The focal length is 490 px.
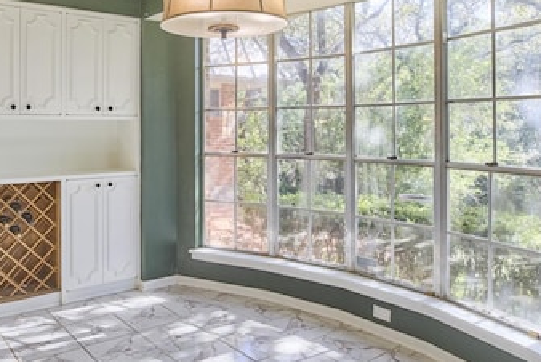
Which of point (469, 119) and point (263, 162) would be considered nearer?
point (469, 119)

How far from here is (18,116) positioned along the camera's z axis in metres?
3.26

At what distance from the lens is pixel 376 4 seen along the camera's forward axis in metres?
3.24

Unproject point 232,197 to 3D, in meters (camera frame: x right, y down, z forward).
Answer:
(-0.32, 0.13, 3.99)

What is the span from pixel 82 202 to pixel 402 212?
7.51ft

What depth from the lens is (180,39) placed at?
3.97m

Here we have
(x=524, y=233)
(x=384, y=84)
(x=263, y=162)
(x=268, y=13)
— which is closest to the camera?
(x=268, y=13)

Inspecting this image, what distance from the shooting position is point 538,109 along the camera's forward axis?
2595 millimetres

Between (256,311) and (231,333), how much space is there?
0.42m

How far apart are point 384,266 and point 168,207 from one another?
5.86 feet

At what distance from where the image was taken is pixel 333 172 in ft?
11.6

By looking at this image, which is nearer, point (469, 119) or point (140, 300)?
point (469, 119)

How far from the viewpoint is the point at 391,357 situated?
3.02m

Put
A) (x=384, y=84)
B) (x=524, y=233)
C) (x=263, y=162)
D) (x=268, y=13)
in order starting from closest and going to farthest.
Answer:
(x=268, y=13), (x=524, y=233), (x=384, y=84), (x=263, y=162)

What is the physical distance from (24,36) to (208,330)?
2415mm

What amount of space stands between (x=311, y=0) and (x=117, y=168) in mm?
2100

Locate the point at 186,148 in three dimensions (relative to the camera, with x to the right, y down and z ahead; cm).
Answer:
(-72, -28, 405)

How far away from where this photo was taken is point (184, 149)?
4.06m

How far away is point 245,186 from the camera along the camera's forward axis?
155 inches

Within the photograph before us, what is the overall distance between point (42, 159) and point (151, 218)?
1.03 m

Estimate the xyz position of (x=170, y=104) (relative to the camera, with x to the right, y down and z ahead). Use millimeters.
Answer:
(-860, -649, 4047)

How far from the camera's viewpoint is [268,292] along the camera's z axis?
12.5ft
